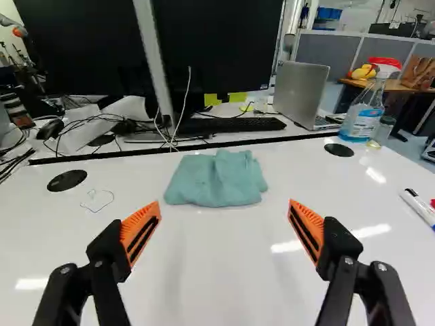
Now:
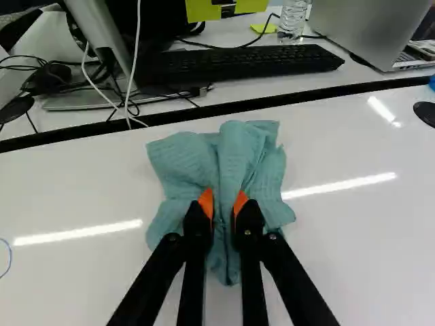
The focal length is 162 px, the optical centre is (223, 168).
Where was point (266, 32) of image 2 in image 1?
[247, 110]
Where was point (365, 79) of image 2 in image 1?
[299, 133]
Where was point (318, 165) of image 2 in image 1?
[266, 167]
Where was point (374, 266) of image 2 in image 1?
[284, 199]
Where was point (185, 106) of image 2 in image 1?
[201, 142]
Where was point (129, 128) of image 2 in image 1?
[170, 151]
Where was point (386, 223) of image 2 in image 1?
[294, 187]
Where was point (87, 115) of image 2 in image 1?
[148, 145]
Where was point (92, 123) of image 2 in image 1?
[152, 148]
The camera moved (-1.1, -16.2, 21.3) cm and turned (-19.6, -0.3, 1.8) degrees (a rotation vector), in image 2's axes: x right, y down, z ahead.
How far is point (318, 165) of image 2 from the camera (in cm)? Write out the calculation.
In image 1: (266, 167)
Lens distortion: small
With the camera's turn undone = (266, 167) rotated by (19.6, 0.3, -1.8) degrees = (269, 108)
Shift in y = 108 - 165 = -57 px
Pixels from centre = 108 - 168 = -60 px
Depth = (focal length · move down - pixels from centre · move ahead) / shift = (162 · (-16.2) - (-60) · 21.3) / (-57) = (-2624.4 - (-1278)) / (-57) = -1346.4 / (-57) = 23.6 cm
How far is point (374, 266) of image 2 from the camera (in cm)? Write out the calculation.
In image 1: (284, 199)
Lens distortion: too large to triangulate
Depth ≈ 16.1 cm
